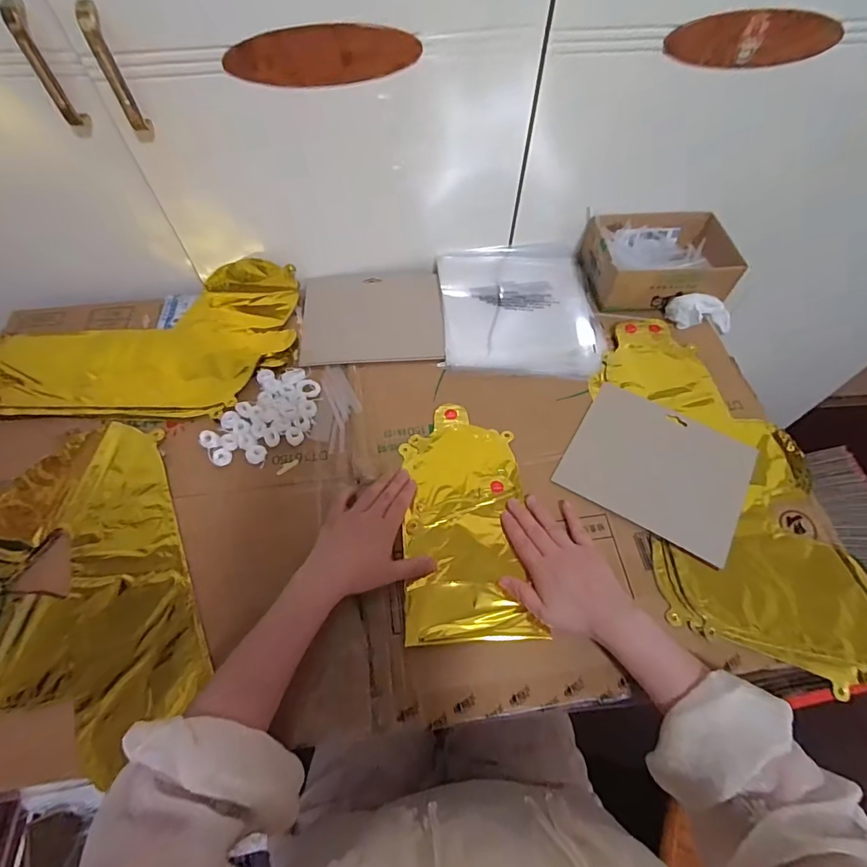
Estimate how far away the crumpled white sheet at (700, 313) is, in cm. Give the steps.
Endpoints: (664, 309), (730, 317)
Real size ≈ 9.3 cm
Apparent size = √((730 − 664)² + (317 − 309)²) = 66 px
Focal length ≈ 460 px
Depth = focal length × real size / apparent size = 460 × 9.3 / 66 = 64.8 cm
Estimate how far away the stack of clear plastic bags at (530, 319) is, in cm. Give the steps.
Endpoints: (443, 328), (600, 328)
Real size ≈ 22.2 cm
Apparent size = 600 − 443 = 157 px
Depth = focal length × real size / apparent size = 460 × 22.2 / 157 = 65.0 cm
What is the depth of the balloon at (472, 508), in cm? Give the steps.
Endpoints: (459, 405), (475, 641)
Real size ≈ 26.2 cm
Apparent size = √((475 − 459)² + (641 − 405)²) = 237 px
Depth = focal length × real size / apparent size = 460 × 26.2 / 237 = 50.9 cm
